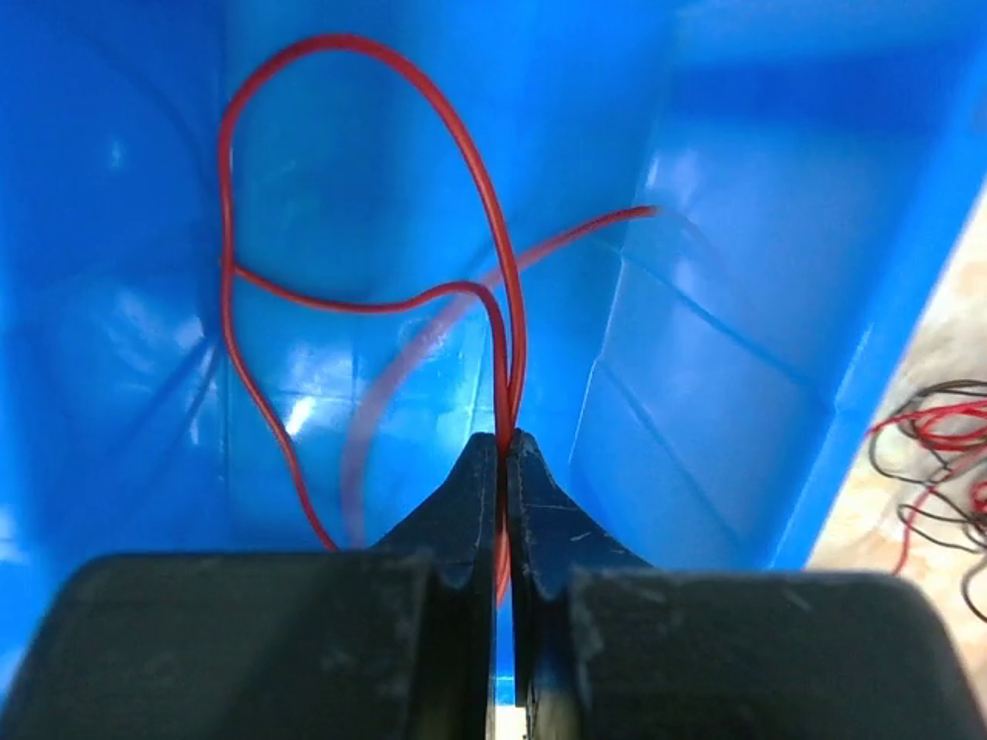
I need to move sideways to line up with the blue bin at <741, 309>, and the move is 5.3 cm right.
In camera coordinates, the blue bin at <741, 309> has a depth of 13.7 cm.
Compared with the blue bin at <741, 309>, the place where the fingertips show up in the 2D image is lower.
